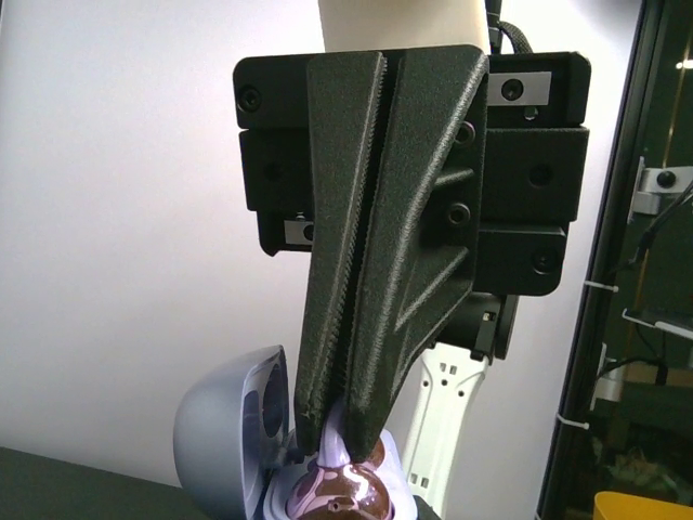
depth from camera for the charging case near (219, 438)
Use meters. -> 0.07 metres
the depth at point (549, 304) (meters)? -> 0.70 metres
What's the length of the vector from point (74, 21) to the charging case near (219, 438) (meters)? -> 0.88 metres
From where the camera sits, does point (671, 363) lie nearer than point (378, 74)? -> nope
